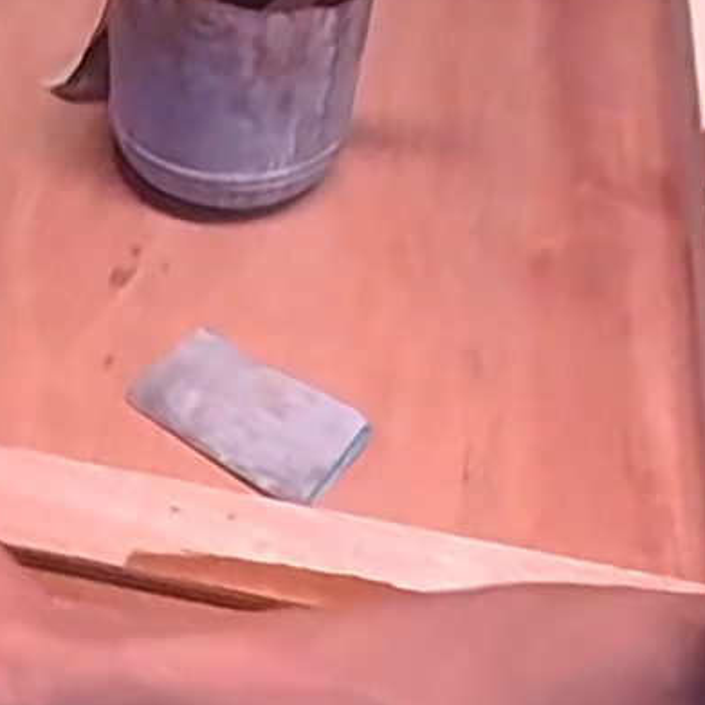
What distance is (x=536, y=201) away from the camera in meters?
0.770

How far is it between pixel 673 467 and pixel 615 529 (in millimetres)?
44

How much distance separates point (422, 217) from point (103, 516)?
0.292 metres

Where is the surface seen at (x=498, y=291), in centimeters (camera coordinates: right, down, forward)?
(8.3, -3.6, 70.4)

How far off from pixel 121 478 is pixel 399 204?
0.888 feet

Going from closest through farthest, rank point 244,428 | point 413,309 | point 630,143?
point 244,428
point 413,309
point 630,143

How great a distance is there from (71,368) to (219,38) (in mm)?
194

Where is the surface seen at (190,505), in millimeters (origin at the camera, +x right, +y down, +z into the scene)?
(-77, 73, 563)

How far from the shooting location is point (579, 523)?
2.023 ft

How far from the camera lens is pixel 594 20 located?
0.893m

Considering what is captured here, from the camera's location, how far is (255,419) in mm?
612

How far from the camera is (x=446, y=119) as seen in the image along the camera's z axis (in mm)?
833

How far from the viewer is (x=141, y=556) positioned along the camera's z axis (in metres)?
0.541

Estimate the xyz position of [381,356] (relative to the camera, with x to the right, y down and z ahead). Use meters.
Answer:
(0.015, 0.002, 0.655)

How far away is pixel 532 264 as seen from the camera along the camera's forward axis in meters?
0.723

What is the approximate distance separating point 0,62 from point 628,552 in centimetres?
50.7

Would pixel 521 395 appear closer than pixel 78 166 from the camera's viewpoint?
Yes

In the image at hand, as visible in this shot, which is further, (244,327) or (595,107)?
(595,107)

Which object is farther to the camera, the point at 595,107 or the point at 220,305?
the point at 595,107

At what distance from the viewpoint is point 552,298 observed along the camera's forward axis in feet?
2.310

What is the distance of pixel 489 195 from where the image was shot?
2.531ft

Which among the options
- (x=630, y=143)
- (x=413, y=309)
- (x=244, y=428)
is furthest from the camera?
(x=630, y=143)

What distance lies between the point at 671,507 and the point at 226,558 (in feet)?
0.759
